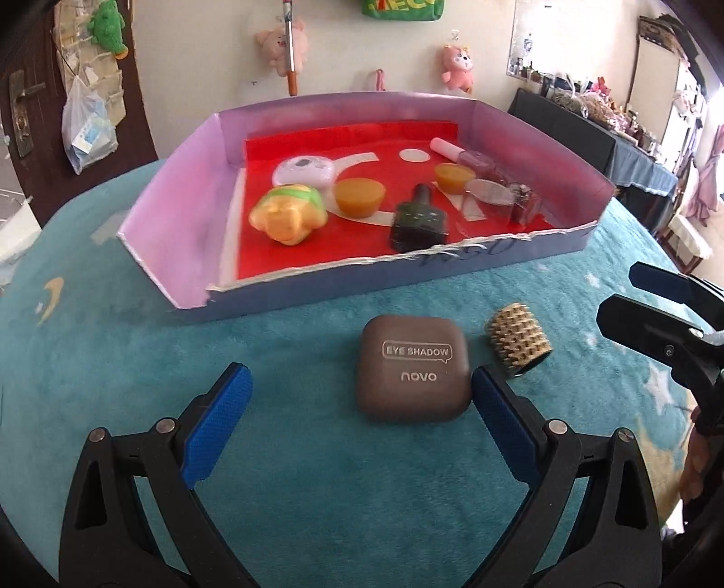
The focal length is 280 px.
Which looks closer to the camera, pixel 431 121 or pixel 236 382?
pixel 236 382

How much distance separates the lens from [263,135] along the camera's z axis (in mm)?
252

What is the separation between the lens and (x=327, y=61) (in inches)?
33.86

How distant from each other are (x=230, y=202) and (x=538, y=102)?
4.805ft

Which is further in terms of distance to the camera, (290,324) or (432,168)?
(432,168)

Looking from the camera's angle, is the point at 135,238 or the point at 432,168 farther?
the point at 432,168

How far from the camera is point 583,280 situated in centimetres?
16.5

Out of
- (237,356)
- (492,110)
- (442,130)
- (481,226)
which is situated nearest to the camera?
(237,356)

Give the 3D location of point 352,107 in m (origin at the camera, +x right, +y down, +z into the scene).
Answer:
(-0.007, -0.195, 0.256)

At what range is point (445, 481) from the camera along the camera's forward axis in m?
0.090

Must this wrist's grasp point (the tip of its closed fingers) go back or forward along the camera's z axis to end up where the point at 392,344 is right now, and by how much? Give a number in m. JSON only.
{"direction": "back", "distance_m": 0.018}

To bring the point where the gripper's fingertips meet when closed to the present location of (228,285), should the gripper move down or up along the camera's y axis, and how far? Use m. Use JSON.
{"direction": "up", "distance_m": 0.036}

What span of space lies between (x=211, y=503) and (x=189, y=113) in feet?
4.448

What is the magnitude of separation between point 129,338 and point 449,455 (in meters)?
0.188

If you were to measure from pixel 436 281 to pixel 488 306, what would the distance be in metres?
0.035

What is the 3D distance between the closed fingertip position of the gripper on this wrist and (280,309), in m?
0.051

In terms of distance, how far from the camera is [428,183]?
238mm

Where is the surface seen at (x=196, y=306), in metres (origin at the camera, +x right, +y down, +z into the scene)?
(-0.075, 0.008, 0.112)

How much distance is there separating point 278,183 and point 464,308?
6.53 inches

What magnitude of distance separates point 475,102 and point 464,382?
33.5cm

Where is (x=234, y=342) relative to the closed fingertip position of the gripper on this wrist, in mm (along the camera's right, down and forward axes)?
(-64, -7, 2)

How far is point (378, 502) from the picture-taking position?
86mm

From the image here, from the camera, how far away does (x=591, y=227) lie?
14.5 centimetres

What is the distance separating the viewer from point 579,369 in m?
0.119

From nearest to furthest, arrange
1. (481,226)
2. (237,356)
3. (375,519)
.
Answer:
1. (375,519)
2. (237,356)
3. (481,226)

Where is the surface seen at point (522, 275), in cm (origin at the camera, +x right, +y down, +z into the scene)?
(11.0, -0.9, 16.6)

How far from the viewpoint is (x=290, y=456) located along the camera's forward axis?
98 millimetres
